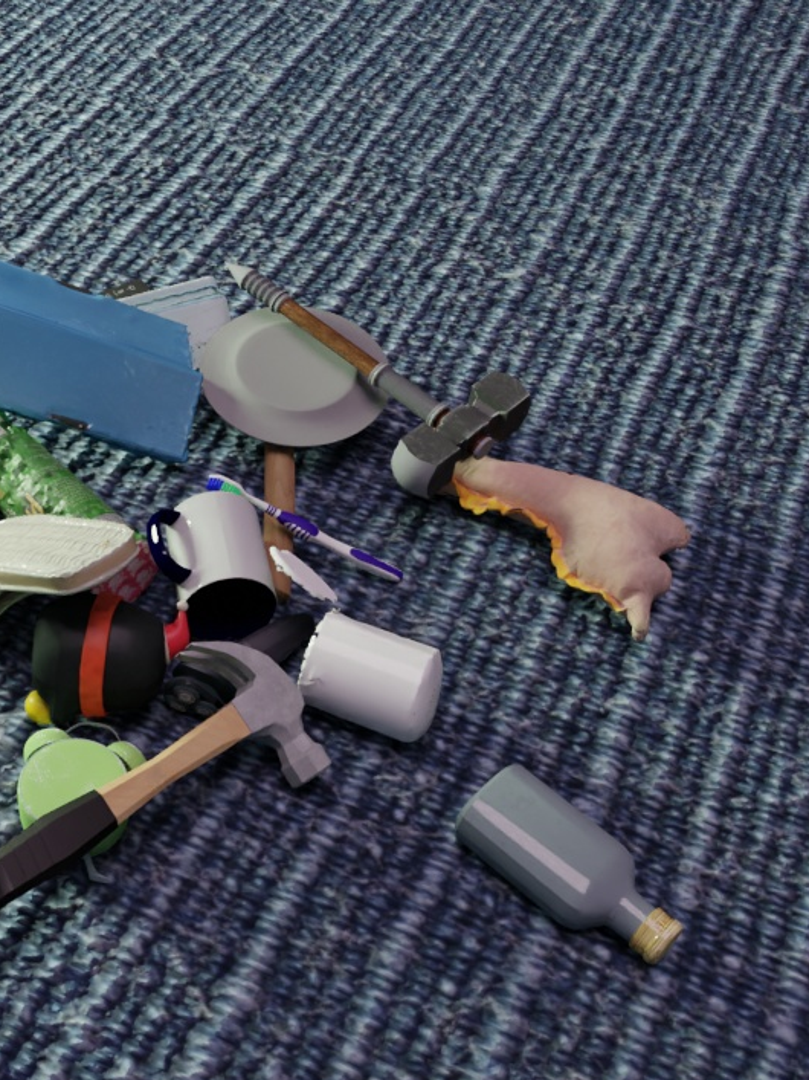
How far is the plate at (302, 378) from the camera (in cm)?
129.8
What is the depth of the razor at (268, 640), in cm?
111.1
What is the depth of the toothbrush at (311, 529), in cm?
119.1
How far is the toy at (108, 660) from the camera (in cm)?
106.8
